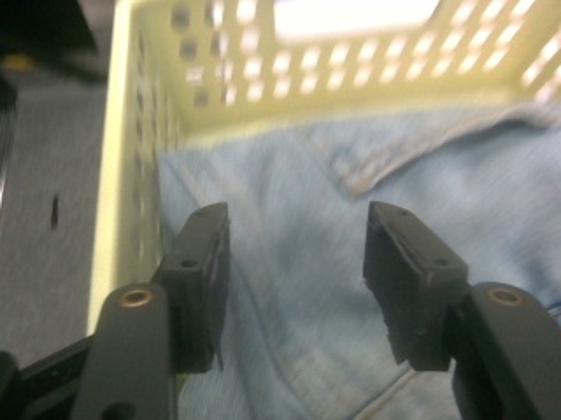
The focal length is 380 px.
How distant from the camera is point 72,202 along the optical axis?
0.974 metres

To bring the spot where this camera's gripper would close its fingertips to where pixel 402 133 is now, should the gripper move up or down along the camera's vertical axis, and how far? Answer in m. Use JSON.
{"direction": "up", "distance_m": 0.036}

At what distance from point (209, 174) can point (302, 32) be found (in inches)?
3.71

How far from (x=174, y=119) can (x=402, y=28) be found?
0.123 meters

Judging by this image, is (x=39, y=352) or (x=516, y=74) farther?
(x=39, y=352)

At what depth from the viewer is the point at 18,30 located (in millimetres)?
970

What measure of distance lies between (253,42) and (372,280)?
0.452ft

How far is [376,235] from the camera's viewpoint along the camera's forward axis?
0.093 m

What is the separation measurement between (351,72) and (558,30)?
0.324 feet

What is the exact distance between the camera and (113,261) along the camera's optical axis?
0.100 m

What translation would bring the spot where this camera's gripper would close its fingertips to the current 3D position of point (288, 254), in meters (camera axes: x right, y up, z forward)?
(-0.001, -0.008, 0.016)

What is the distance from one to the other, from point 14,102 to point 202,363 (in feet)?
4.487

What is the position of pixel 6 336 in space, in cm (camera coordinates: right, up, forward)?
(-62.4, -28.9, 82.8)

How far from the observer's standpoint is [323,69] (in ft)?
0.666

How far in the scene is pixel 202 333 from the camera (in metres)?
0.074

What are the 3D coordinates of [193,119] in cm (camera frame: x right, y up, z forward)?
(-4.9, 5.1, 21.3)

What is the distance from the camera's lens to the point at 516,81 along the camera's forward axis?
218 millimetres

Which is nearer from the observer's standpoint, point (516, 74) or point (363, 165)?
point (363, 165)

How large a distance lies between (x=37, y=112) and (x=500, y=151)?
128.5 cm

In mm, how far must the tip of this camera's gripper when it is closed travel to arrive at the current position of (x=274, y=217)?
19

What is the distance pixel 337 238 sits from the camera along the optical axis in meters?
0.129

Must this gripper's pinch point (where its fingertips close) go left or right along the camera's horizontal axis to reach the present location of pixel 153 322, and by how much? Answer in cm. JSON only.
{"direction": "left", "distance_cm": 2.5}

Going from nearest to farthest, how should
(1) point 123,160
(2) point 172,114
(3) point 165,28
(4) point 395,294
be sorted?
1. (4) point 395,294
2. (1) point 123,160
3. (3) point 165,28
4. (2) point 172,114

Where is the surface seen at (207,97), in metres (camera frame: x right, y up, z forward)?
(-0.040, 0.061, 0.204)

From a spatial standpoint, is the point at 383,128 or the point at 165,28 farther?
the point at 165,28

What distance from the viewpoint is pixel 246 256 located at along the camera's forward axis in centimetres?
12.3

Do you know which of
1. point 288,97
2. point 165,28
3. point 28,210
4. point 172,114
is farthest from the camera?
point 28,210
